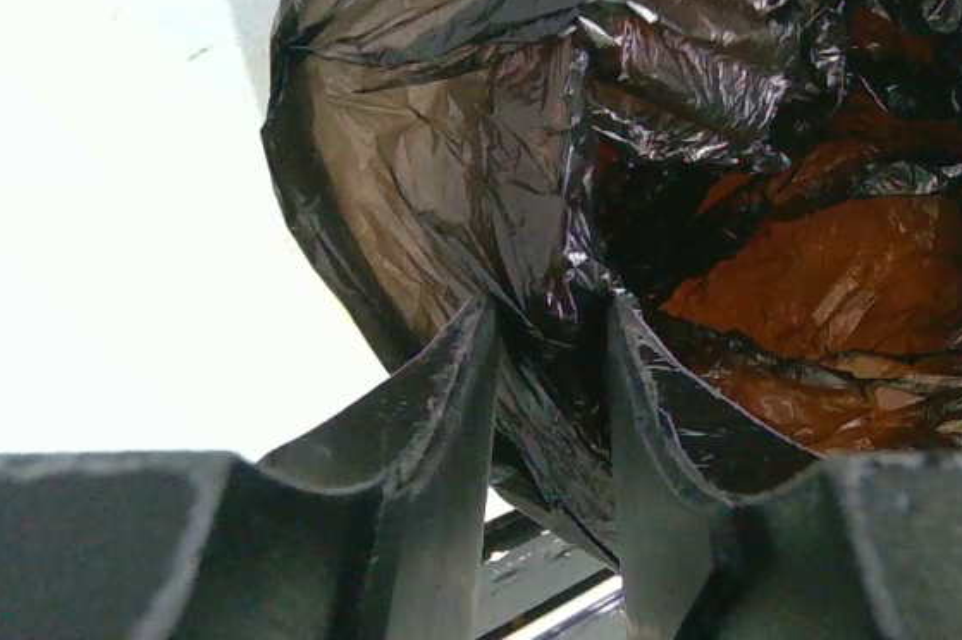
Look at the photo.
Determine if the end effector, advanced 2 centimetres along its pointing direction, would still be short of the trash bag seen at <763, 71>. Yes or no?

Yes

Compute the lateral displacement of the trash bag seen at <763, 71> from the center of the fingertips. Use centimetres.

4.3 right

